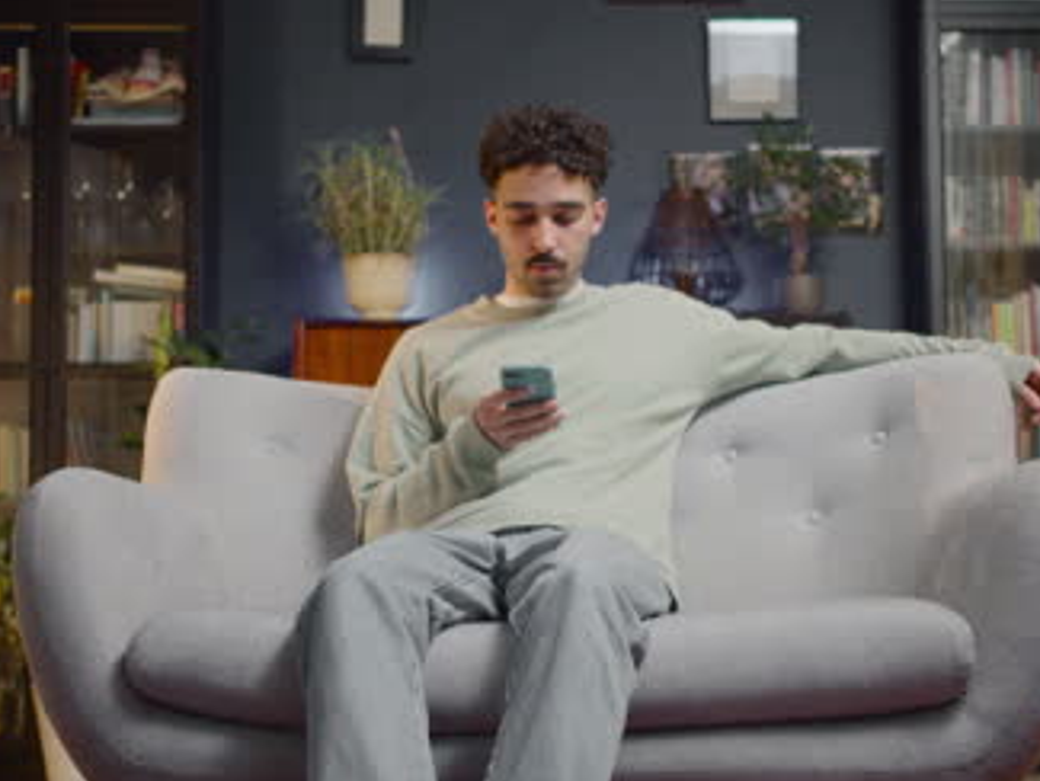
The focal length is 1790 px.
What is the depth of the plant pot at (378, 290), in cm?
477.7
